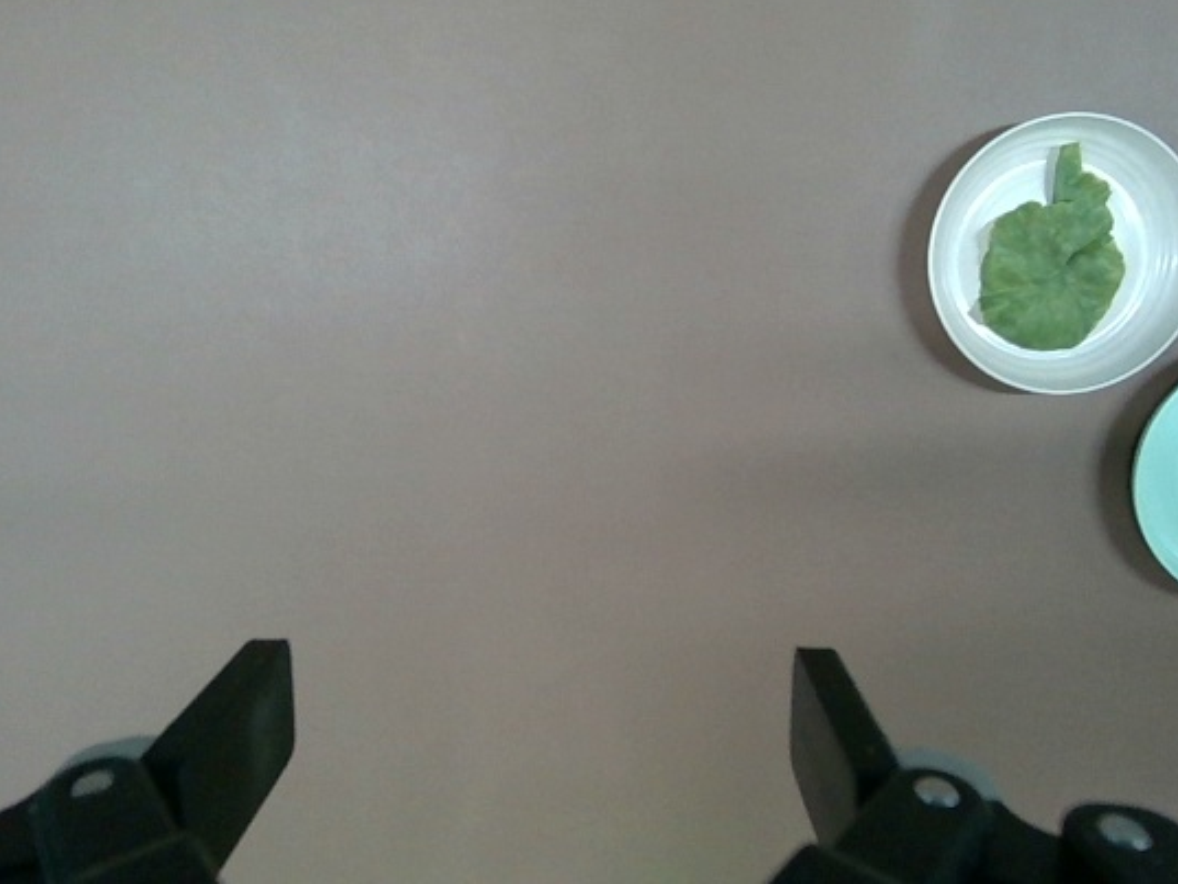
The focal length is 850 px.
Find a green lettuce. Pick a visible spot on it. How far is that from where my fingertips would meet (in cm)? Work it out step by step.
Where the fingertips would meet: pixel (543, 688), depth ≈ 16.4 cm
Green lettuce: pixel (1051, 268), depth ≈ 60.8 cm
Forward = object depth − fingertip depth = 60.8 − 16.4 = 44.4 cm
Right of the fingertips ≈ 33.8 cm
Down from the fingertips ≈ -13.3 cm
Distance = √(forward² + right² + down²) = √(44.4² + 33.8² + (-13.3)²) = 57.4 cm
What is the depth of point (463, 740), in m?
0.675
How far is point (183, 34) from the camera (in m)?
0.612
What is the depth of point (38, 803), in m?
0.102
